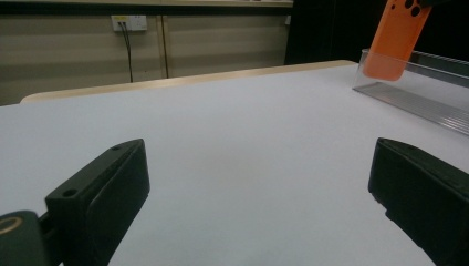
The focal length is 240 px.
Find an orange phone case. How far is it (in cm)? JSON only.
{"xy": [404, 17], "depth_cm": 40.6}
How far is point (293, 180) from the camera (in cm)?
23.8
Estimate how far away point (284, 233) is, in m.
0.186
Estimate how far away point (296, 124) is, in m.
0.334
